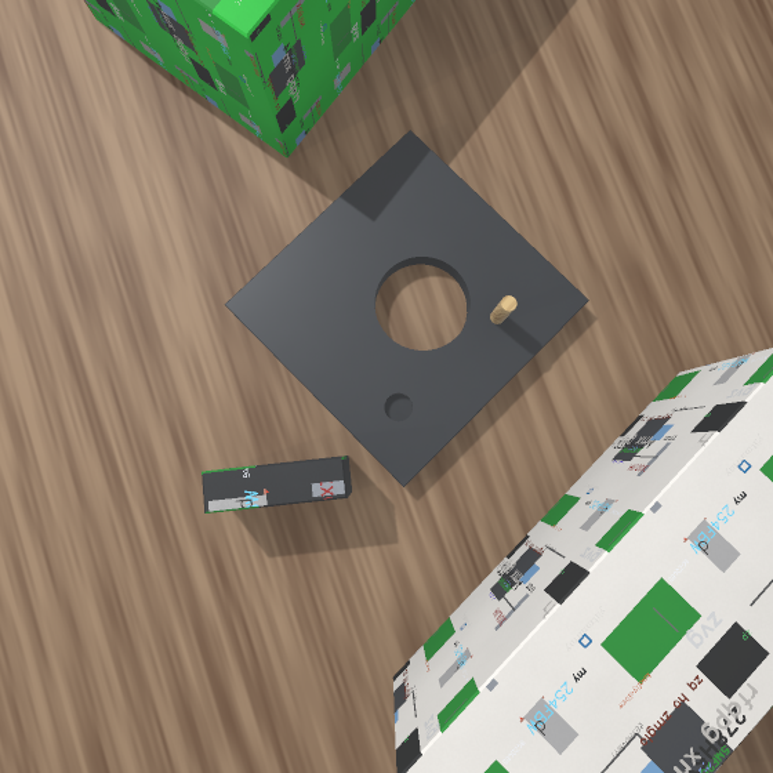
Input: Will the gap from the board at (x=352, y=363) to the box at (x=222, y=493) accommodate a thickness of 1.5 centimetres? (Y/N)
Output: N.
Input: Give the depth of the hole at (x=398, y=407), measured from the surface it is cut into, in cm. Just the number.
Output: 0.4
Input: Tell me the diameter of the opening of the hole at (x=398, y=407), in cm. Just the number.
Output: 1.3
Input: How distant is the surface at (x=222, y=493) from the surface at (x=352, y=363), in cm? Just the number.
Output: 8.3
